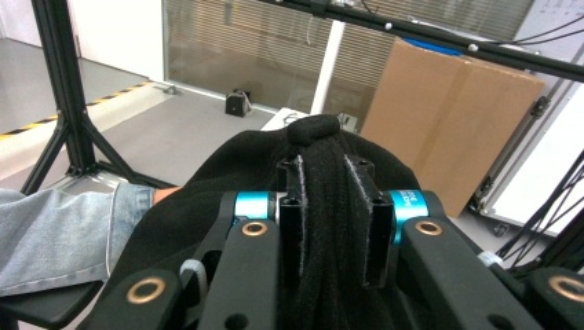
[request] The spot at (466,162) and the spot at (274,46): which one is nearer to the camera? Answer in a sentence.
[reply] The spot at (466,162) is the nearer one.
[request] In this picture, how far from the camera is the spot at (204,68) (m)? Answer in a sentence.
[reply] The camera is 2.8 m from the spot at (204,68).
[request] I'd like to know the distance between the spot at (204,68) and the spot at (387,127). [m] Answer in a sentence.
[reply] It comes to 1.9 m.
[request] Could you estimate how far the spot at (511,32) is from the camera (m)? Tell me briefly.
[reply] About 1.9 m from the camera.
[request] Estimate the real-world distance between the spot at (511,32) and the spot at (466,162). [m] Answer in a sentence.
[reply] I get 0.9 m.
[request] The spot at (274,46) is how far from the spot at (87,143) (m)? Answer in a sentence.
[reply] I'd say 1.6 m.
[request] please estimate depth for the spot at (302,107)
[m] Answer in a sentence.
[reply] It's about 2.7 m away.
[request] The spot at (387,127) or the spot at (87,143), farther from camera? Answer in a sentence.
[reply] The spot at (387,127) is the more distant one.
